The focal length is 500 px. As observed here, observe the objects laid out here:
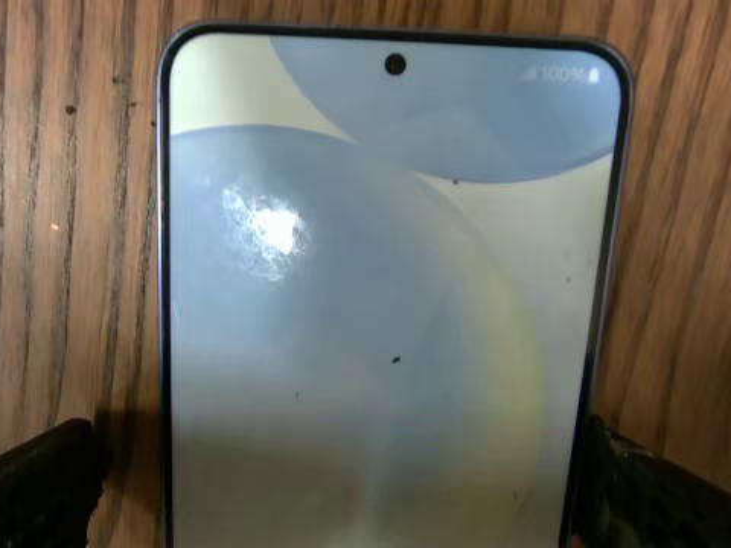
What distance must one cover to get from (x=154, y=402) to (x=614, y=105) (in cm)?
10.0

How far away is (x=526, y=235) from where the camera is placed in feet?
0.286

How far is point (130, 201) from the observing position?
89mm

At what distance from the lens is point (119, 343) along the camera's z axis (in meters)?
0.093

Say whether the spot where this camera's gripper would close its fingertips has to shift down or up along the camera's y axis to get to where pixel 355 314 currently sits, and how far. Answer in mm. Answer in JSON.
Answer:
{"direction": "up", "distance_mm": 26}

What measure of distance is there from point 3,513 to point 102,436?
0.027 m

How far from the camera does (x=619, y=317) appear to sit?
9.6 centimetres

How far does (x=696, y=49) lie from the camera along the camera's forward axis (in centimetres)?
8.9

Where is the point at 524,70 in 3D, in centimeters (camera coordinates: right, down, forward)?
(2.7, -3.4, 8.4)

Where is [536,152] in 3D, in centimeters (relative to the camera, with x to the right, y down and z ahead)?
(2.9, -2.1, 8.5)

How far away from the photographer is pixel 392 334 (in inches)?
3.62

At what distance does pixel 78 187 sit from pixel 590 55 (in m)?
0.093

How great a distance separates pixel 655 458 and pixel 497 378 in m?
0.027

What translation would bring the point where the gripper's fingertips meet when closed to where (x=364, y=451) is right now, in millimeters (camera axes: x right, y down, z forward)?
(5, 1, 1)

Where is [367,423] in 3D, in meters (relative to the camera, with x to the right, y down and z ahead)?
(0.000, 0.029, 0.096)

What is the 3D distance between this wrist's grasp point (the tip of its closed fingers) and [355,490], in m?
0.010

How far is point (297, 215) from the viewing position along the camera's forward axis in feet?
0.285

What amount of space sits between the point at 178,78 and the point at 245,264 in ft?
0.112

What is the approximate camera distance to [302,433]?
0.095m

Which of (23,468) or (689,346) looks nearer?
(23,468)

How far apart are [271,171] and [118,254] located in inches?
1.32

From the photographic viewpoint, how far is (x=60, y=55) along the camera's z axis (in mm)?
84

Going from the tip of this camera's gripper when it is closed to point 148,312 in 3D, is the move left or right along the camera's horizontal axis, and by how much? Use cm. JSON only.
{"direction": "left", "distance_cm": 3.6}
